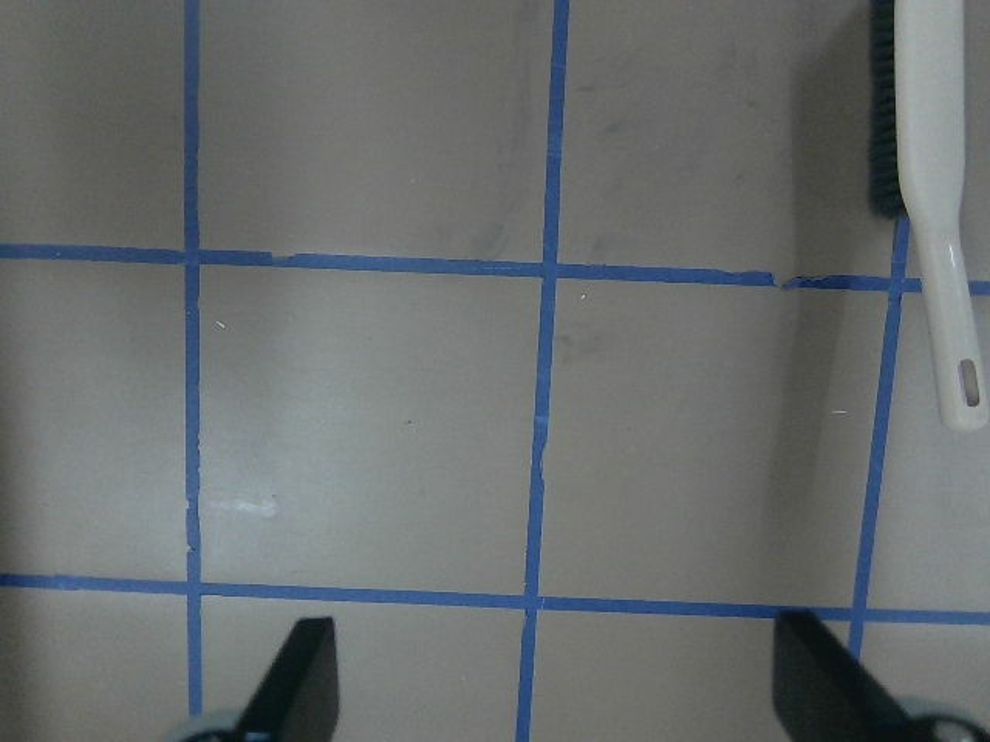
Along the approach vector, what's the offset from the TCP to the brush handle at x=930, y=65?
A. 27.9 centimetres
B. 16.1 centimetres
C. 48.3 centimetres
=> A.
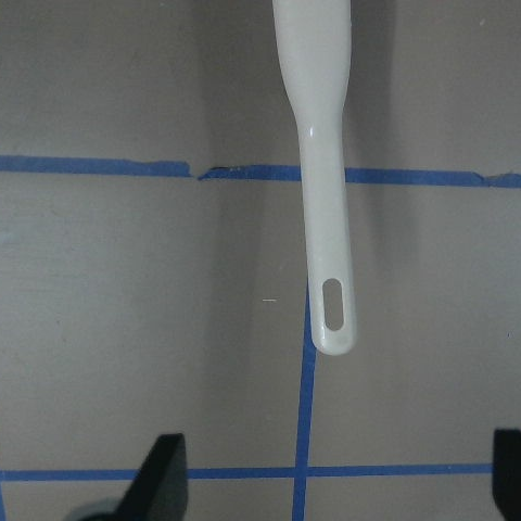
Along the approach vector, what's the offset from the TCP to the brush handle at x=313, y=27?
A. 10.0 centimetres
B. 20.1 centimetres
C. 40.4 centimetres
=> A.
